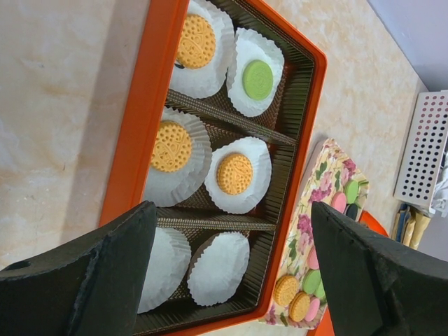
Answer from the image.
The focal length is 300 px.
Q1. Please determine whether the orange cookie @ column 288, row 283 exceeds 200 mm in straight-line distance from the gripper's fingertips. Answer in JSON.
A1. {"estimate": true}

Q2. When the orange cookie @ column 288, row 283 is moved to the green cookie @ column 257, row 77, is the motion up or down in the image? Answer in JSON.
A2. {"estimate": "up"}

Q3. Quick check: is the green cookie @ column 257, row 77 left or right of the hand in the frame? Answer in JSON.
A3. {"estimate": "right"}

